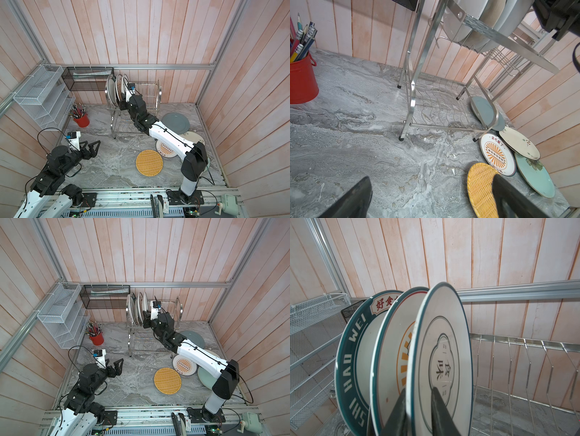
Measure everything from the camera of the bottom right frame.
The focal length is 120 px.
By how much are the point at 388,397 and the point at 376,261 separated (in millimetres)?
489

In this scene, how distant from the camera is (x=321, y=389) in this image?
39.4cm

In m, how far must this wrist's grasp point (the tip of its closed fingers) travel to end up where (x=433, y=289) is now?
0.081

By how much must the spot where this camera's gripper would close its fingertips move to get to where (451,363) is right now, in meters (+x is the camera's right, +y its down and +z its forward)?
(0.033, -0.006, 0.065)

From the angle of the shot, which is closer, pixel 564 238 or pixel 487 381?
pixel 564 238

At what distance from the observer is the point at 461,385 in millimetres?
182

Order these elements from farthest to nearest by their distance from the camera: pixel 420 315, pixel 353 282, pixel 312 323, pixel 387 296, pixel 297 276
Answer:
1. pixel 353 282
2. pixel 297 276
3. pixel 312 323
4. pixel 387 296
5. pixel 420 315

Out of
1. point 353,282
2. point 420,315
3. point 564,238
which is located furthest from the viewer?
point 353,282

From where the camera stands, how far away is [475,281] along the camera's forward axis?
385 mm

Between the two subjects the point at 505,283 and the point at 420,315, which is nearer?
the point at 420,315

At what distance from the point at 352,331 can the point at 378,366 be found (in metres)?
0.058

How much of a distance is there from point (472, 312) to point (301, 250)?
0.667m

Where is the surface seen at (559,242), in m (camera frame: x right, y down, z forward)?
(0.269, -0.172, 0.303)

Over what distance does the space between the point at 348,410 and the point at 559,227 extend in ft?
1.558

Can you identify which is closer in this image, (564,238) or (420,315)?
(420,315)

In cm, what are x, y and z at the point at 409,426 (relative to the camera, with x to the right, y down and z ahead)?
(-1.3, 4.6, 6.0)

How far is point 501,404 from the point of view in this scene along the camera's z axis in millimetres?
479

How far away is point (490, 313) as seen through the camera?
1.356 feet

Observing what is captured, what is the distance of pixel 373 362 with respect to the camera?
8.8cm

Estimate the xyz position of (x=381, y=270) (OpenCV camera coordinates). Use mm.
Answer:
(-212, -208, 453)

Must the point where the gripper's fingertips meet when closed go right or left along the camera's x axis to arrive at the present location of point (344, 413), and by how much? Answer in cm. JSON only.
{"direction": "left", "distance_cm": 7.0}

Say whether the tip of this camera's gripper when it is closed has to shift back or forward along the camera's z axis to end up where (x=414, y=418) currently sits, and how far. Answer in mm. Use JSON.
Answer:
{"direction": "back", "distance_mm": 30}

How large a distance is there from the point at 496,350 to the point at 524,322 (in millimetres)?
121

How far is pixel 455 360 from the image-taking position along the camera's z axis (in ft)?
0.557

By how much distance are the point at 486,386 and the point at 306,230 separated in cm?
92.3

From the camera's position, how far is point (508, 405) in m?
0.473

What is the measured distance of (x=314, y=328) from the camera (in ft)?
1.407
